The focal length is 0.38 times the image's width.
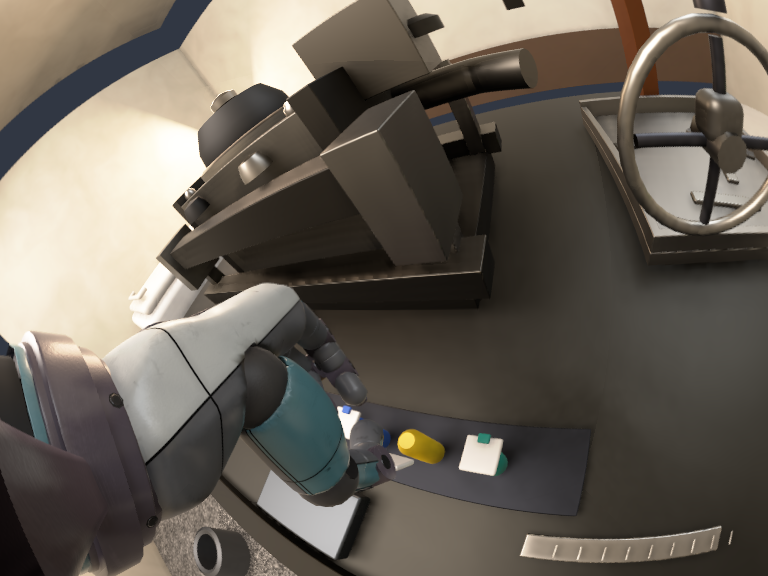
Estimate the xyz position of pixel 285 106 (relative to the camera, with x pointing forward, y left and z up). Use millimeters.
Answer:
(303, 125, 230)

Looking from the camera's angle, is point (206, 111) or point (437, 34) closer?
point (437, 34)

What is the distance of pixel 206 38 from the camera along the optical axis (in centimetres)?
148.3

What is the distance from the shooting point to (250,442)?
0.083 metres

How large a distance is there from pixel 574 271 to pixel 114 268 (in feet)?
7.945

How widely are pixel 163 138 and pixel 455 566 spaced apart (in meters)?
2.812

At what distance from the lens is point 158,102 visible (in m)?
1.548

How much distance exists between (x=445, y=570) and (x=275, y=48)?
265.0 cm

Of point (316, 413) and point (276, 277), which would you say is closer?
point (316, 413)

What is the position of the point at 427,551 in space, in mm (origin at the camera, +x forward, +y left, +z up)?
(212, -45, -276)

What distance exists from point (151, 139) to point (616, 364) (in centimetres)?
280.3

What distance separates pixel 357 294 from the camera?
16.57 inches

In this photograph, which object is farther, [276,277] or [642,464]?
[276,277]

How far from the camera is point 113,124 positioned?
4.138 feet

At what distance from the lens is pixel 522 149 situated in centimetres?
59.0

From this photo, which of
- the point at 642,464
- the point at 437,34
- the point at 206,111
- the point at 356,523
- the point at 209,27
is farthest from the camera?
the point at 206,111

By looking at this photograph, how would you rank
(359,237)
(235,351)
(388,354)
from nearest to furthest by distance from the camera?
(235,351), (388,354), (359,237)

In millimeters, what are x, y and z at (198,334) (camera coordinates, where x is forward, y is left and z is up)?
(74, 55, -14)

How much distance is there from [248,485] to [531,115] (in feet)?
3.696

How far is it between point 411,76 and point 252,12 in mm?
2281

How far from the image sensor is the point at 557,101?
0.683 meters

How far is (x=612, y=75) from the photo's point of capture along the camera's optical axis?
1.003 m

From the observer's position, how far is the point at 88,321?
1.227 metres
